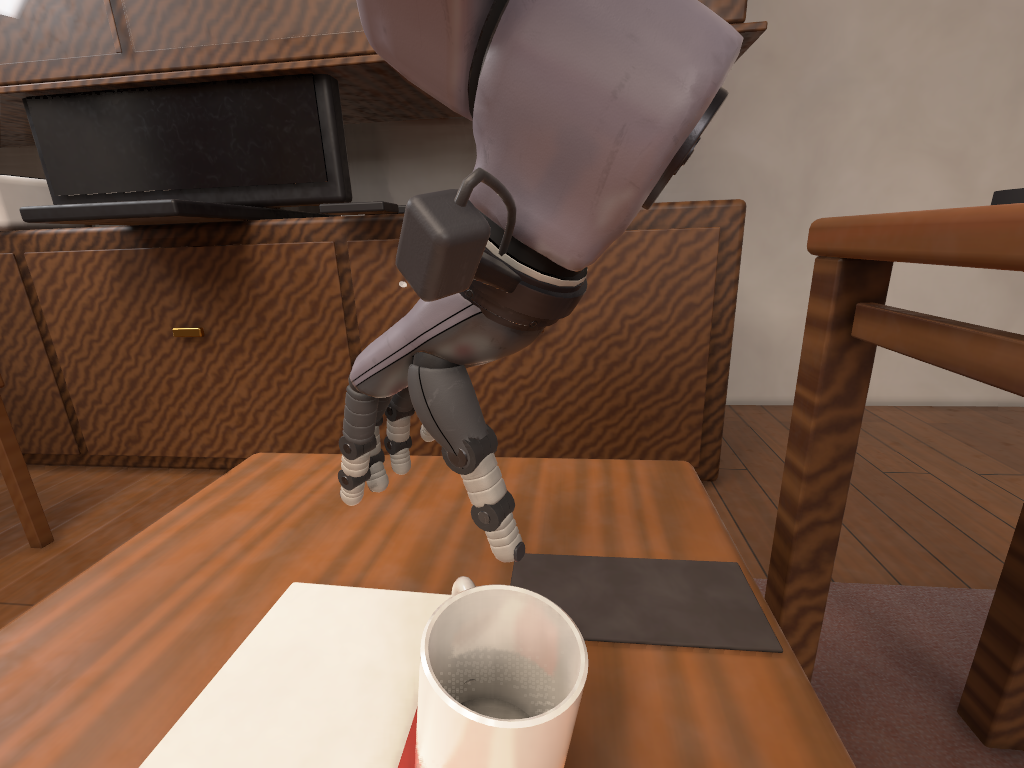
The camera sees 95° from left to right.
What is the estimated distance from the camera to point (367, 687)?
0.343m

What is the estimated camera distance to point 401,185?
6.766 ft

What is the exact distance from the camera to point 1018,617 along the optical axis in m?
0.664

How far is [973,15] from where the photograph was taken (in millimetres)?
1673

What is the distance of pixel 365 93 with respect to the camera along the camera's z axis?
4.975 ft

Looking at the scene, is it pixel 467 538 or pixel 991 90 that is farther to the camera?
pixel 991 90

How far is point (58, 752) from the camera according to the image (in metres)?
0.327

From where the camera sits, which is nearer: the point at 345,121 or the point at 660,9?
the point at 660,9

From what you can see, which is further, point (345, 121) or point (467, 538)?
point (345, 121)

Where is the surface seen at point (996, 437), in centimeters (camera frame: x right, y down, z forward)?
(180.3, 19.9, 175.9)

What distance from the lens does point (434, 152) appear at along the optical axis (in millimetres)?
2007

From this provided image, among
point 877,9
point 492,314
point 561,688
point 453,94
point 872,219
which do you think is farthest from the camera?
point 877,9

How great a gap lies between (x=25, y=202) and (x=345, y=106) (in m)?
1.088

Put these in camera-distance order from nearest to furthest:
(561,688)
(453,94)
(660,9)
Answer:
(660,9) → (453,94) → (561,688)

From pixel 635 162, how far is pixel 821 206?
87.69 inches

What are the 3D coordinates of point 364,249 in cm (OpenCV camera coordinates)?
(-43.7, -39.8, 139.9)

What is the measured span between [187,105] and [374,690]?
1.700 m

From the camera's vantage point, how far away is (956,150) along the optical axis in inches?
70.71

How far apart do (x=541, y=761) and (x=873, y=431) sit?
7.023 ft

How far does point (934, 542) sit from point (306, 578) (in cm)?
147.2

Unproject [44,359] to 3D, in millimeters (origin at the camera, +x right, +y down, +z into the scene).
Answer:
(-1621, -85, 1639)

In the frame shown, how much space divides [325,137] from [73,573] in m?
1.335

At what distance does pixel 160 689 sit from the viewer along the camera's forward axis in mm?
371
